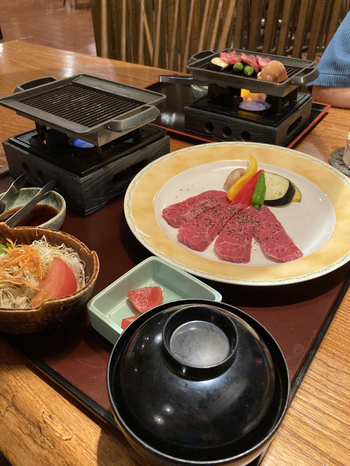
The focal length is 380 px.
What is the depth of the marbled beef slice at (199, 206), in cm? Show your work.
Opposite edges: (165, 221), (224, 192)
Real size ~ 8.6 cm
Size in pixels = sqrt((224 - 165)**2 + (221 - 192)**2) = 66 px
Depth = focal length * real size / size in pixels = 380 * 8.6 / 66 = 49.5 cm
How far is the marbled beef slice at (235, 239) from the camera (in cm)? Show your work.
Opposite edges: (243, 209), (243, 263)
Real size ~ 6.3 cm
Size in pixels = 263 - 209 = 54 px
Depth = focal length * real size / size in pixels = 380 * 6.3 / 54 = 44.3 cm
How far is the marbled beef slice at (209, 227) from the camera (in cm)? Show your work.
Opposite edges: (229, 203), (189, 248)
Real size ~ 7.3 cm
Size in pixels = sqrt((229 - 189)**2 + (248 - 203)**2) = 60 px
Depth = focal length * real size / size in pixels = 380 * 7.3 / 60 = 46.2 cm
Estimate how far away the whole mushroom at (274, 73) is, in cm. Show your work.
Opposite edges: (257, 75), (287, 75)
Real size ~ 4.9 cm
Size in pixels = 287 - 257 = 30 px
Depth = focal length * real size / size in pixels = 380 * 4.9 / 30 = 62.1 cm
